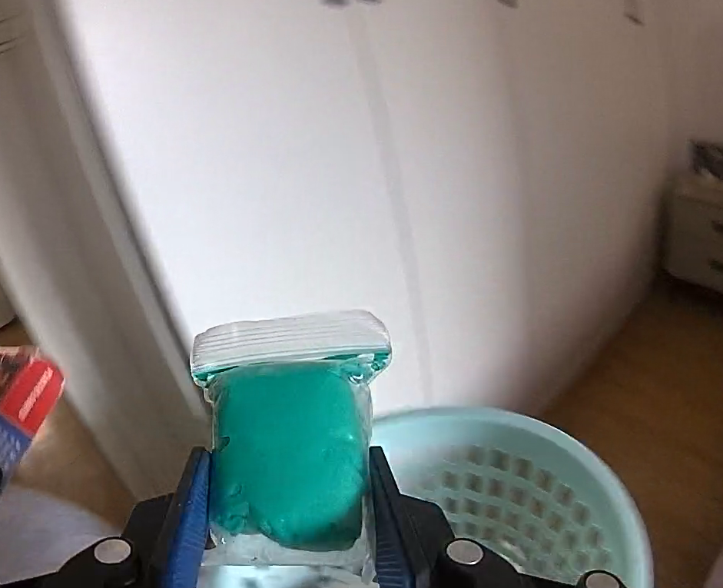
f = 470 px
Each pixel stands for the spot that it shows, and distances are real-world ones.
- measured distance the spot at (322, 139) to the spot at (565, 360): 1004 mm
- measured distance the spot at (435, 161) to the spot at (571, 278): 632 mm
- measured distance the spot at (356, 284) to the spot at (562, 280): 692 mm
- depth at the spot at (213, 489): 103 mm
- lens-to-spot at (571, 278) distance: 1152 mm
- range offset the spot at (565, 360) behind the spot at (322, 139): 688 mm
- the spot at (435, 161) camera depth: 716 mm
